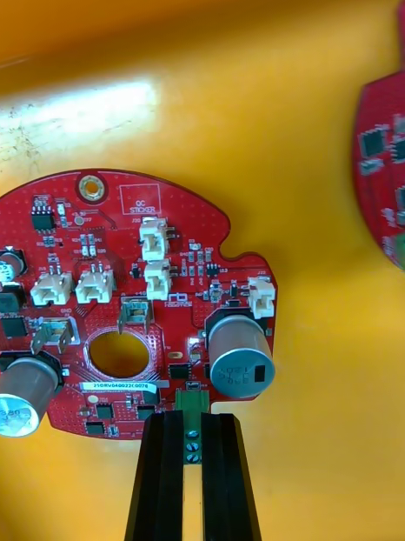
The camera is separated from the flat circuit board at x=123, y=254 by 9 cm.
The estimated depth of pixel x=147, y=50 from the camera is 8 cm.
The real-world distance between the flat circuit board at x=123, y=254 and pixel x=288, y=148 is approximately 5 cm.
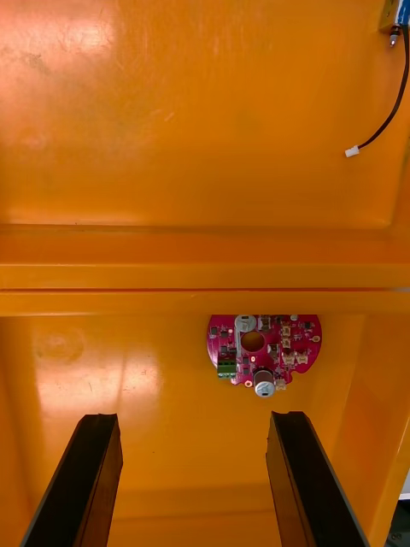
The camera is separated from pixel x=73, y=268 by 18 cm.
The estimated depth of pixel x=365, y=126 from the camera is 23 cm.
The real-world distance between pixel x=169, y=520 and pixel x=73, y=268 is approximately 31 cm.
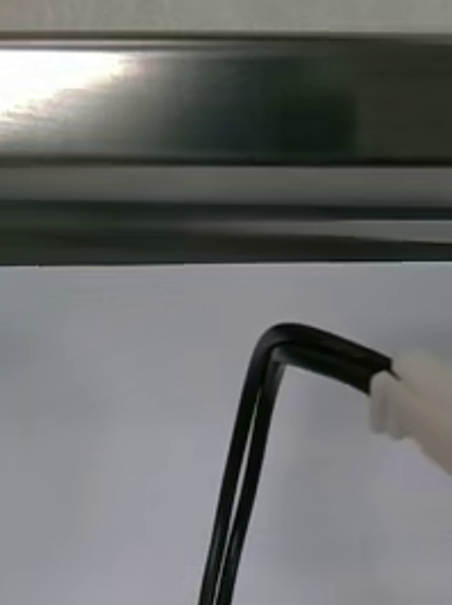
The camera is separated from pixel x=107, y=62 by 9 cm.
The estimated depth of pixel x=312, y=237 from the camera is 12 cm.
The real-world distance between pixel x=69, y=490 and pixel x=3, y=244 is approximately 3 cm.
